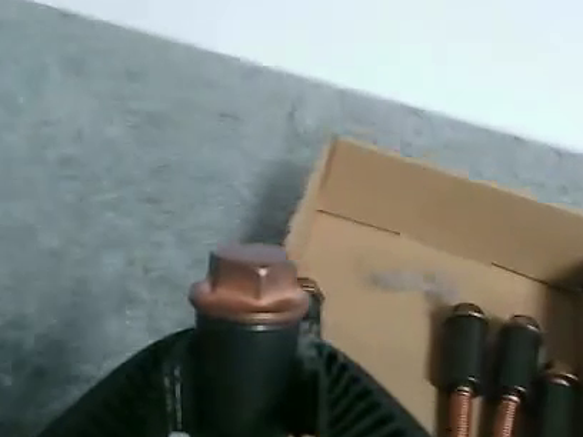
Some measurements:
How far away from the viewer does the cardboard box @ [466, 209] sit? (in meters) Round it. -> approx. 0.33 m
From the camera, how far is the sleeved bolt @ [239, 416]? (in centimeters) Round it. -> approx. 12 cm
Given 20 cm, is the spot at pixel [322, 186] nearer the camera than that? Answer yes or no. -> no
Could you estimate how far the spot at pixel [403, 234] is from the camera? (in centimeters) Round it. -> approx. 36 cm
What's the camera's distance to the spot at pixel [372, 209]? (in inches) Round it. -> approx. 14 in
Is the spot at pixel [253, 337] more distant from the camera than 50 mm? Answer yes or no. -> yes
